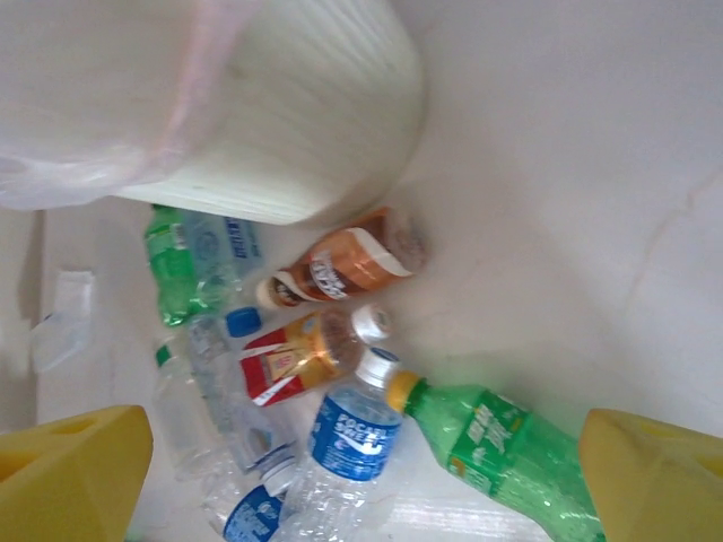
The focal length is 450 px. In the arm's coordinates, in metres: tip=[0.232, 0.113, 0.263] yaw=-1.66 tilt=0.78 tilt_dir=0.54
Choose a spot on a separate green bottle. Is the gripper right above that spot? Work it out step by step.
Separate green bottle: at (501, 448)
Going straight down, the gripper lands at: (546, 363)
Gap right in the image ≈ -0.020 m
Gap up in the image ≈ -0.047 m
Image right, in the arm's axes = (cos(yaw), sin(yaw)) = (cos(-1.66), sin(-1.66)) = (-0.089, -0.996)
Image up, in the arm's axes = (-sin(yaw), cos(yaw)) = (0.996, -0.089)
Move = gap right × image right + gap up × image up = -0.020 × (-0.089, -0.996) + (-0.047) × (0.996, -0.089) = (-0.045, 0.024) m
New position = tip + move = (0.232, 0.113) + (-0.045, 0.024) = (0.187, 0.137) m
Distance to move = √((-0.045)² + 0.024²) = 0.051 m
Lined up (within 0.02 m)? 0.051 ≥ 0.02, so no
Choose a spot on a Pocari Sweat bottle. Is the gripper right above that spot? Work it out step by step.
Pocari Sweat bottle: at (355, 429)
Going straight down, the gripper lands at: (546, 363)
Gap right in the image ≈ -0.119 m
Gap up in the image ≈ -0.047 m
Image right, in the arm's axes = (cos(yaw), sin(yaw)) = (cos(-1.66), sin(-1.66)) = (-0.089, -0.996)
Image up, in the arm's axes = (-sin(yaw), cos(yaw)) = (0.996, -0.089)
Move = gap right × image right + gap up × image up = -0.119 × (-0.089, -0.996) + (-0.047) × (0.996, -0.089) = (-0.036, 0.123) m
New position = tip + move = (0.232, 0.113) + (-0.036, 0.123) = (0.196, 0.236) m
Distance to move = √((-0.036)² + 0.123²) = 0.128 m
Lined up (within 0.02 m)? 0.128 ≥ 0.02, so no
